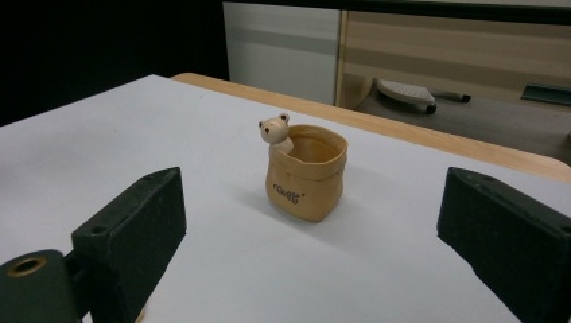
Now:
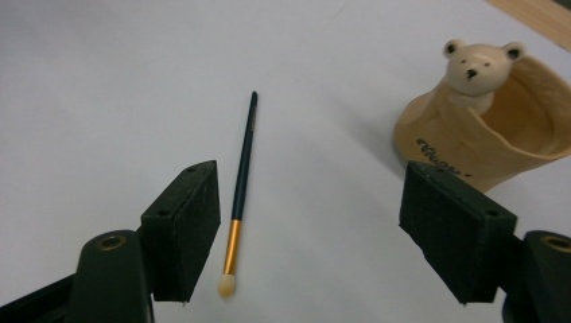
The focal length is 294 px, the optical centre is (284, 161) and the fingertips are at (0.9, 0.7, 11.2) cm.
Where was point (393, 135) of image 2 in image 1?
[267, 194]
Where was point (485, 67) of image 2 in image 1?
[271, 126]
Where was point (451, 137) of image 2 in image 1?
[282, 173]
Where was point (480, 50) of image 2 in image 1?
[270, 120]
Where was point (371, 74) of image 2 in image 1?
[252, 167]
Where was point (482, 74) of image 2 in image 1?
[271, 129]
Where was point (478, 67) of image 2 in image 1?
[268, 126]
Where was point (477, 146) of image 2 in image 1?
[293, 170]
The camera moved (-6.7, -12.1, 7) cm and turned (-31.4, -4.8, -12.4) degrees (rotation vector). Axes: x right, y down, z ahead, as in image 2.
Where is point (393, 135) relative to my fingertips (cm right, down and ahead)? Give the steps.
In image 1: (267, 194)
Lens distortion: small
Corrected for the turn = (267, 194) rotated by (31.4, 4.8, 12.4) degrees = (303, 23)
Parallax in y = 23 - 135 = -112 px
Pixels from centre = 23 - 161 = -138 px
Depth = (focal length * move down - pixels from centre * move ahead) / parallax = (294 * (-12.1) - (-138) * 7) / (-112) = (-3557.4 - (-966)) / (-112) = -2591.4 / (-112) = 23.1 cm
Right of the camera = (x - centre x) * depth / focal length = (393 - 284) * 23.1 / 294 = 8.6 cm
Down from the camera = (y - centre y) * depth / focal length = (135 - 161) * 23.1 / 294 = -2.0 cm
From the fingertips = (right, down, depth) - fingertips = (8.6, -2.0, 23.1) - (0.9, 0.7, 11.2) = (7.7, -2.7, 11.9) cm
Would closing now pinch that exact spot? no
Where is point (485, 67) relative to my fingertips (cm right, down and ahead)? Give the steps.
In image 1: (271, 126)
Lens distortion: small
Corrected for the turn = (271, 126) rotated by (31.4, 4.8, 12.4) degrees = (327, -69)
Parallax in x = 327 - 485 = -158 px
Pixels from centre = 327 - 284 = 43 px
Depth = (focal length * move right - pixels from centre * move ahead) / parallax = (294 * (-6.7) - 43 * 7) / (-158) = (-1969.8 - 301) / (-158) = -2270.8 / (-158) = 14.4 cm
Right of the camera = (x - centre x) * depth / focal length = (485 - 284) * 14.4 / 294 = 9.8 cm
Down from the camera = (y - centre y) * depth / focal length = (67 - 161) * 14.4 / 294 = -4.6 cm
From the fingertips = (right, down, depth) - fingertips = (9.8, -4.6, 14.4) - (0.9, 0.7, 11.2) = (8.9, -5.3, 3.2) cm
Would closing now pinch that exact spot? no
